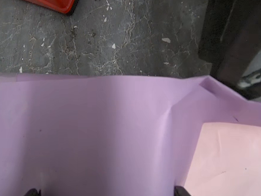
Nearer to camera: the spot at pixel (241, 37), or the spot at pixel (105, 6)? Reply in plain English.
The spot at pixel (241, 37), it seems.
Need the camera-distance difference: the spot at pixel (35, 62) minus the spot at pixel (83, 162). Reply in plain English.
About 118 mm further away.
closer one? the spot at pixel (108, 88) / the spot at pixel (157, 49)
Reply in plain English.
It's the spot at pixel (108, 88).
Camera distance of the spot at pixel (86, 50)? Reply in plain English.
Close to 183 mm.
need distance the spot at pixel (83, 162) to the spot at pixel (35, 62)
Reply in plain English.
157 mm
